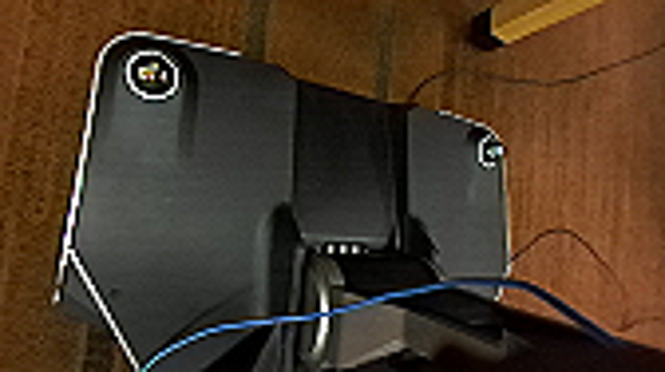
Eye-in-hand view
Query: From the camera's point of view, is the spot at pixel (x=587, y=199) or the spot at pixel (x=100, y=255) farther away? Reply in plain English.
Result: Between the spot at pixel (x=100, y=255) and the spot at pixel (x=587, y=199), the more distant from the lens is the spot at pixel (x=587, y=199).
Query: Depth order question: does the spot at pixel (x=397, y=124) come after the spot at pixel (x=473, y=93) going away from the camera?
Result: No
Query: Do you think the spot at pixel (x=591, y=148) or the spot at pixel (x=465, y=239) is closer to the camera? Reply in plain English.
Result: Of the spot at pixel (x=591, y=148) and the spot at pixel (x=465, y=239), the one in front from the camera's view is the spot at pixel (x=465, y=239).
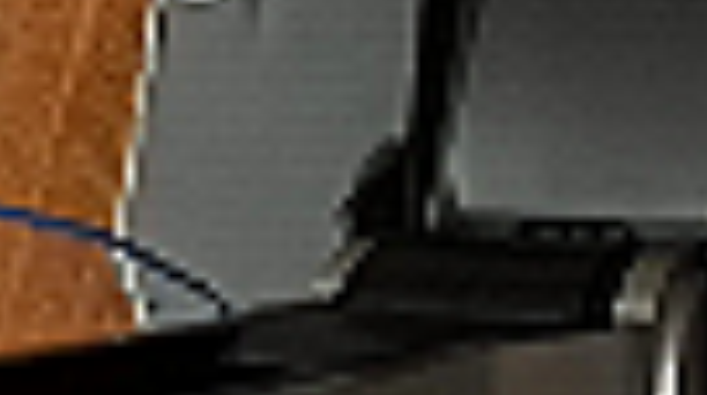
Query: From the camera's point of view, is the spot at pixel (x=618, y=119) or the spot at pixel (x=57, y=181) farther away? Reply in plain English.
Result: Between the spot at pixel (x=57, y=181) and the spot at pixel (x=618, y=119), the more distant from the lens is the spot at pixel (x=57, y=181).
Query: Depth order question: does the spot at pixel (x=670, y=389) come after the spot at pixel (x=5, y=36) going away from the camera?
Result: No
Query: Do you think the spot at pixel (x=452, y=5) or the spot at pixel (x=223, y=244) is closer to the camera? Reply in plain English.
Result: Of the spot at pixel (x=452, y=5) and the spot at pixel (x=223, y=244), the one in front from the camera's view is the spot at pixel (x=452, y=5).
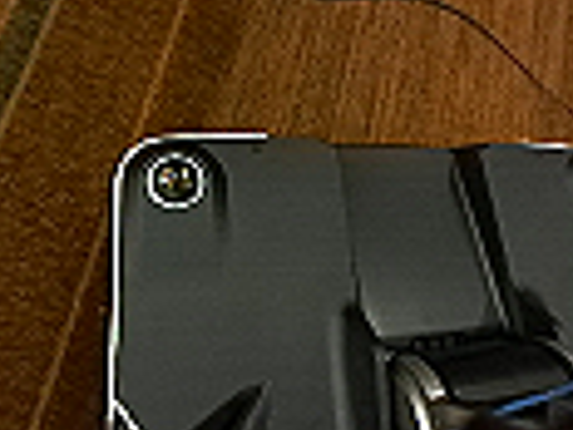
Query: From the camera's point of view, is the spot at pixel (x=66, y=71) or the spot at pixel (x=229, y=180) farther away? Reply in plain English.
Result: Between the spot at pixel (x=229, y=180) and the spot at pixel (x=66, y=71), the more distant from the lens is the spot at pixel (x=66, y=71).
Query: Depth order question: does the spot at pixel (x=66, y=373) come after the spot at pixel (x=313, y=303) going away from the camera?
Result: Yes
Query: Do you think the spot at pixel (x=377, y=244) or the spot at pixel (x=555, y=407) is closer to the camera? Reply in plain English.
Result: Of the spot at pixel (x=377, y=244) and the spot at pixel (x=555, y=407), the one in front from the camera's view is the spot at pixel (x=555, y=407).
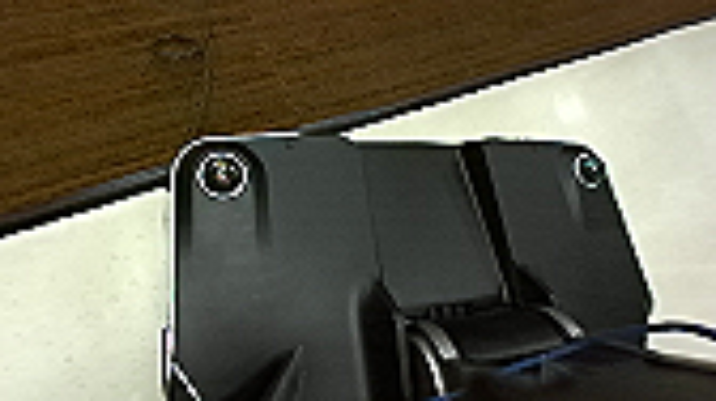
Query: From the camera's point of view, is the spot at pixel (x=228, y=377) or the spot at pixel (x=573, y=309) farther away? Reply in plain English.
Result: Between the spot at pixel (x=573, y=309) and the spot at pixel (x=228, y=377), the more distant from the lens is the spot at pixel (x=573, y=309).
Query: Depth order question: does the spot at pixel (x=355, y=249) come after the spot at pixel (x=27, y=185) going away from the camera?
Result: No
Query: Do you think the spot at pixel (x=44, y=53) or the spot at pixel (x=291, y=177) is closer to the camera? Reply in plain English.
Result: Of the spot at pixel (x=44, y=53) and the spot at pixel (x=291, y=177), the one in front from the camera's view is the spot at pixel (x=291, y=177).
